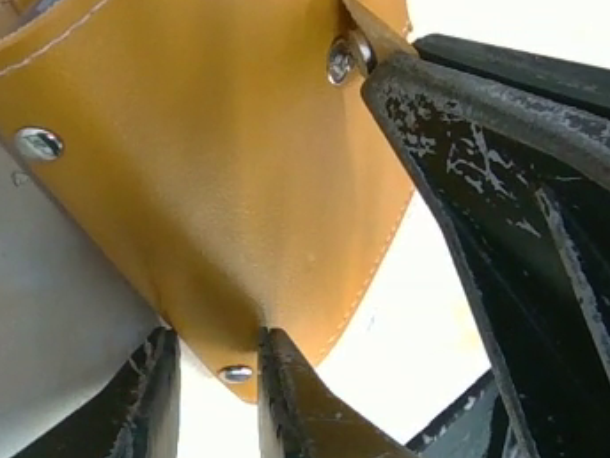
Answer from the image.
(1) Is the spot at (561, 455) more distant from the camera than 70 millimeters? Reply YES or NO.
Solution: YES
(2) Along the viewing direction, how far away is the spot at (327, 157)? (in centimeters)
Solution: 14.8 centimeters
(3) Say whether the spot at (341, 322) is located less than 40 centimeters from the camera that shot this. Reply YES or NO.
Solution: YES
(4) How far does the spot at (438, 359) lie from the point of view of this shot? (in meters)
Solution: 0.280 meters
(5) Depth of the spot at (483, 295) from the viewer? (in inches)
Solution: 5.1 inches
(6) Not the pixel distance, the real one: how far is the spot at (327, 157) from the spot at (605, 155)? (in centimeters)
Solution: 5.8 centimeters
